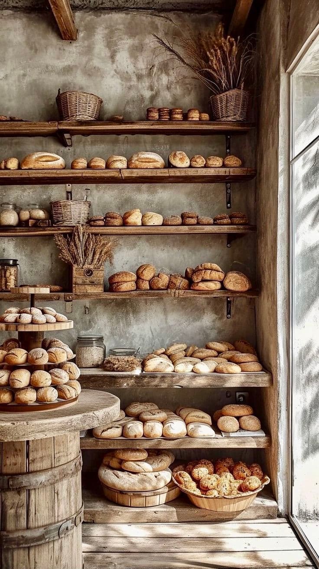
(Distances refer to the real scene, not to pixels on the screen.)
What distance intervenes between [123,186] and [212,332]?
4.64ft

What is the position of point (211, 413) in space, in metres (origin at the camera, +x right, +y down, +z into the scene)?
(0.43, 1.06, 3.98)

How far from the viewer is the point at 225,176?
3.70m

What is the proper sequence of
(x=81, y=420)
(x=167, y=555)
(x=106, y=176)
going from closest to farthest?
(x=81, y=420)
(x=167, y=555)
(x=106, y=176)

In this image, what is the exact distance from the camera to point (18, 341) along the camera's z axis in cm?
251

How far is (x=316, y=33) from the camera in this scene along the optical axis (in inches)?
106

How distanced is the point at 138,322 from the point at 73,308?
0.55m

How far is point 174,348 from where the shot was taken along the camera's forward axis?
377 cm

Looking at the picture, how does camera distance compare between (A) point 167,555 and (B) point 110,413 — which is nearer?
(B) point 110,413

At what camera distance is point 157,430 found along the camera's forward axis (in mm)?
3357

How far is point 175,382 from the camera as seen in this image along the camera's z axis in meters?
3.45

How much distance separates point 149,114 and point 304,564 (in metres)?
3.17

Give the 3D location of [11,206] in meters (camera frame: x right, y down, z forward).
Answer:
(-1.16, -0.61, 3.79)

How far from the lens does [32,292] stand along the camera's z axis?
2.42m

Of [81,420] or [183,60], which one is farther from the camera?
[183,60]

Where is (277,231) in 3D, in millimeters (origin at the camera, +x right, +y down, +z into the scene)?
(798, -360, 3295)

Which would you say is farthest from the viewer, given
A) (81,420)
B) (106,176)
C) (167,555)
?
(106,176)

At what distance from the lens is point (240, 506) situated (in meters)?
3.13

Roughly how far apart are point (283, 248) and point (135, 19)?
232 centimetres

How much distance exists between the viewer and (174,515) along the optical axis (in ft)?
10.6

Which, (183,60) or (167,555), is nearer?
(167,555)

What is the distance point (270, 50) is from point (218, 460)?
3019 millimetres

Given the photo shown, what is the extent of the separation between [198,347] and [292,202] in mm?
1440
